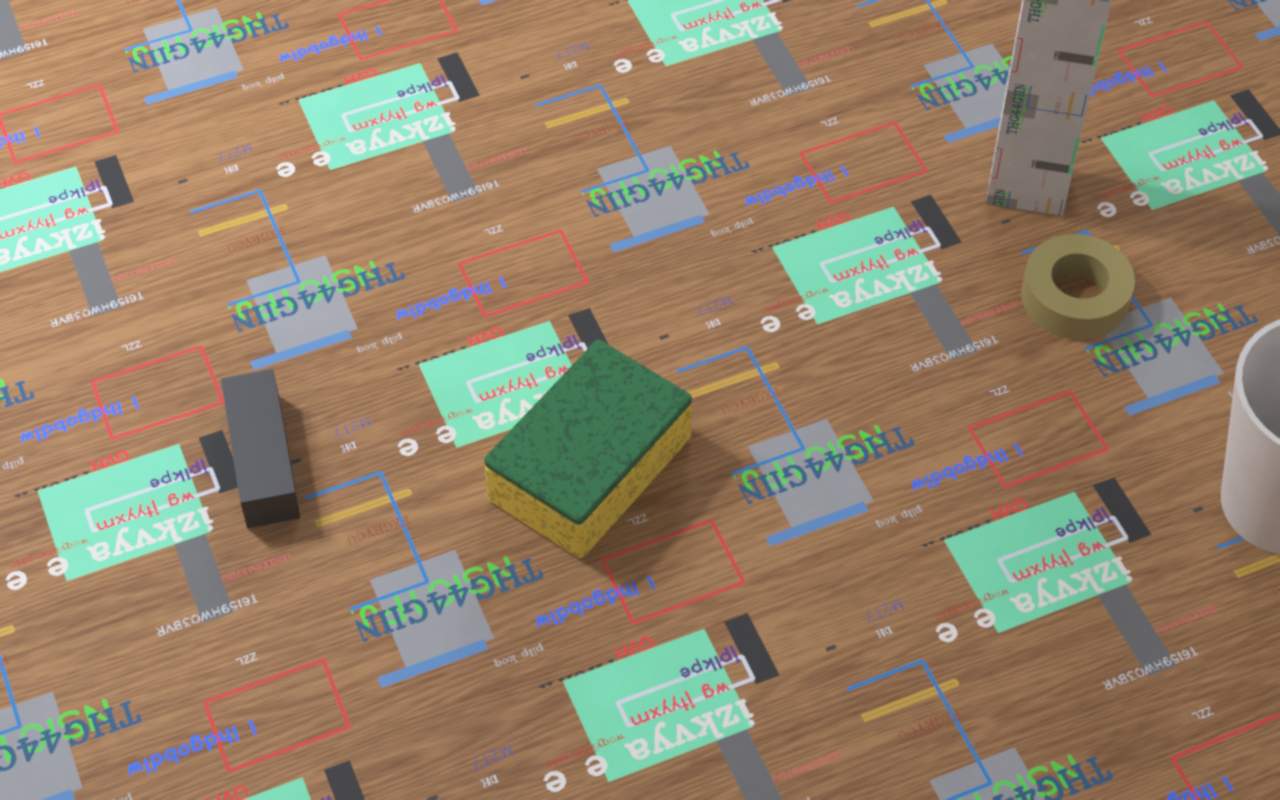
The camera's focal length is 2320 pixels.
1. How far back from the lens is the sponge at pixel (588,448)? I need it in feet. Roughly is fine.
Looks like 4 feet.
2. What's the depth to the block at pixel (260,449)? I need it in feet. Roughly is fine.
I'd say 4 feet.
3. What's the camera depth reading for the spot at pixel (564,155)? I need it in feet. Roughly is fine.
It's 4 feet away.
4. What is the distance between the camera and the spot at pixel (252,449)? I need it in feet. Roughly is fine.
That's 4 feet.
5. From the camera, how far is the spot at pixel (1083,14)? I need it in feet. Roughly is fine.
Approximately 4 feet.
6. What depth would a depth sensor at the camera report for the spot at pixel (1094,33)? I need it in feet. Roughly is fine.
About 4 feet.
